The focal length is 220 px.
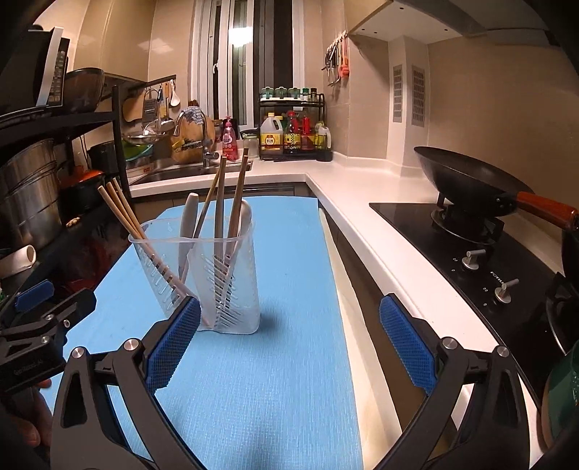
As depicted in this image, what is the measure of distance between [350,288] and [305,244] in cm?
14.4

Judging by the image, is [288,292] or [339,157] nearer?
[288,292]

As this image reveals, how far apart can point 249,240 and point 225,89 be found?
1450mm

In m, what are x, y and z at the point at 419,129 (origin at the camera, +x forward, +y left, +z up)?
(0.790, -0.585, 0.484)

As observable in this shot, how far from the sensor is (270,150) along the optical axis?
46.78 inches

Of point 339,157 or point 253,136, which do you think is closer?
point 339,157

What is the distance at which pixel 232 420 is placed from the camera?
16.7 centimetres

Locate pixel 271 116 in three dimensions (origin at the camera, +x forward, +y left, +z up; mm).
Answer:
(1126, 100, 681)

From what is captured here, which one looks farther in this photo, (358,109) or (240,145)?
(240,145)

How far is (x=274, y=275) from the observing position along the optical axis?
0.388 meters

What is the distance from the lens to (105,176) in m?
0.669

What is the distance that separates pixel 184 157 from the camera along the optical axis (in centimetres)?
119.8

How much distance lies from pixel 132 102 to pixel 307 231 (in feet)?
4.936

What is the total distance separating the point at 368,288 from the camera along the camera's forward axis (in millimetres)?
380

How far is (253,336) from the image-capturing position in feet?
0.900

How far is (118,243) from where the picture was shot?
2.716 feet

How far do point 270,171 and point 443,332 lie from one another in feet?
2.883
